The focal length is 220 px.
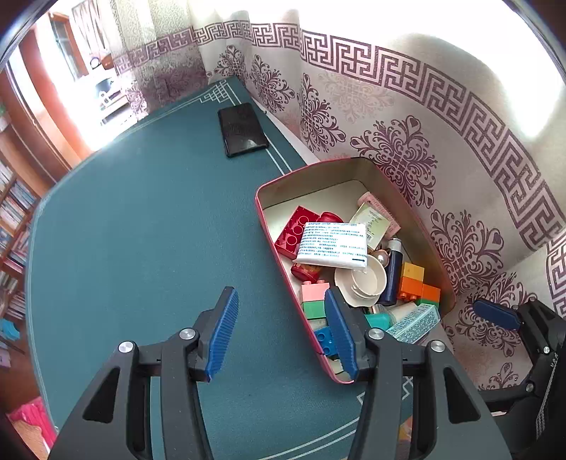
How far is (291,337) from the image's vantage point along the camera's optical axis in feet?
0.78

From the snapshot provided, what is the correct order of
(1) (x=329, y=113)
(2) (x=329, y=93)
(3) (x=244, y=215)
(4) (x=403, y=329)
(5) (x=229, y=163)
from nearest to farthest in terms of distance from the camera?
1. (4) (x=403, y=329)
2. (2) (x=329, y=93)
3. (1) (x=329, y=113)
4. (3) (x=244, y=215)
5. (5) (x=229, y=163)

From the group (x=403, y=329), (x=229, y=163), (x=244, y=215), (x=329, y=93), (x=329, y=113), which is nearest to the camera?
(x=403, y=329)

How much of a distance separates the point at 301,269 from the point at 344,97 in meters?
0.21

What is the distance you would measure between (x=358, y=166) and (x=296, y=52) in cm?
20.9

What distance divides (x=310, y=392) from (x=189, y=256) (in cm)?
23.7

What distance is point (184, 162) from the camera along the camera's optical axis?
36.0cm

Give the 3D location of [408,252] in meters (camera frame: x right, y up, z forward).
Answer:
(0.183, -0.024, 0.271)

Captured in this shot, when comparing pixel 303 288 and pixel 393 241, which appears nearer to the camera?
pixel 303 288

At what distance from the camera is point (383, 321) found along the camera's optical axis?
203 millimetres

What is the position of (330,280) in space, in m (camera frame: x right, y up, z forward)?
(0.059, -0.052, 0.244)

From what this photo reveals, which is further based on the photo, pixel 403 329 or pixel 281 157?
pixel 281 157

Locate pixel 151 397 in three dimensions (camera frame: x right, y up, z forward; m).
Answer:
(-0.175, -0.221, 0.195)

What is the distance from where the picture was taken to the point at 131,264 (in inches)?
11.00

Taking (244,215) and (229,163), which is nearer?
(244,215)

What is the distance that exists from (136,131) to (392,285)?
0.63m

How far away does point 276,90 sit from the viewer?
0.34m

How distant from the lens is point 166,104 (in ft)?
1.46

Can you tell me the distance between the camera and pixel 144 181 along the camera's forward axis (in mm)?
347

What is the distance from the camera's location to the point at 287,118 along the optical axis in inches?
14.98

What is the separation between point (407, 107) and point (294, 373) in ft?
1.08

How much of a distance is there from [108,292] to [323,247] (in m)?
0.33

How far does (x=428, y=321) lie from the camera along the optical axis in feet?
0.58
